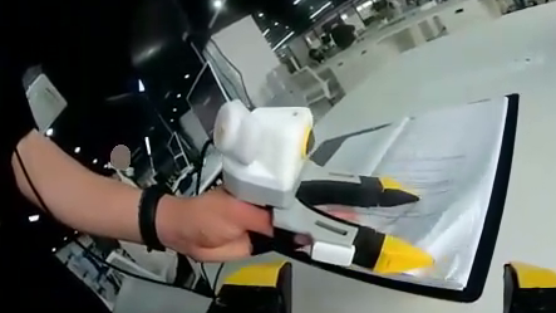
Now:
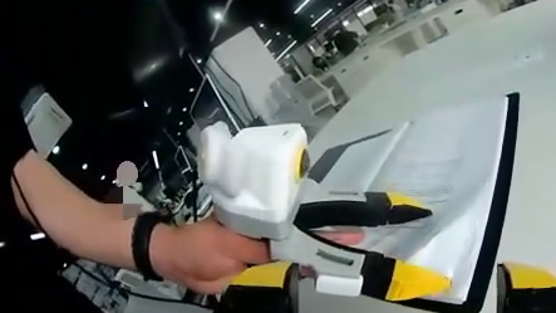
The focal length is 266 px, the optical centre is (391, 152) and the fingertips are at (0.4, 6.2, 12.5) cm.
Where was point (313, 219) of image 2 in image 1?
[312, 196]
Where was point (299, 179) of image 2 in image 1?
[304, 157]
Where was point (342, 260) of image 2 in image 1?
[337, 230]
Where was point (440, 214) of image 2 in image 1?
[439, 204]
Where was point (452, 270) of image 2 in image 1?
[451, 257]
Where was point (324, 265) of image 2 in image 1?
[320, 233]
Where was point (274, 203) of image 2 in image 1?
[281, 173]
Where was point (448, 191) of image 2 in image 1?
[448, 185]
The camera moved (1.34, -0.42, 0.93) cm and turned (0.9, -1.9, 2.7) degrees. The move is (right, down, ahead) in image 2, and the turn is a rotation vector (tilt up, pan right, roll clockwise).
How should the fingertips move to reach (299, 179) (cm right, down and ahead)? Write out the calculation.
In image 1: (304, 157)
Lens distortion: too large to triangulate
Depth: about 17.3 cm
Right of the camera: about -6.3 cm
Down from the camera: about 1.8 cm
Offset = (right, down, depth) - fingertips = (-6.3, 1.8, 17.3) - (0.4, 6.2, 12.5) = (-6.7, -4.4, 4.8) cm
Between the fingers? no
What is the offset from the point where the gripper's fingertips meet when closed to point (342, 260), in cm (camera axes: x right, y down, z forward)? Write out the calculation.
In image 1: (337, 230)
Lens distortion: too large to triangulate
Depth: about 17.1 cm
Right of the camera: about -3.4 cm
Down from the camera: about 7.5 cm
Offset = (right, down, depth) - fingertips = (-3.4, 7.5, 17.1) - (0.4, 6.2, 12.5) = (-3.8, 1.3, 4.6) cm
Between the fingers? no
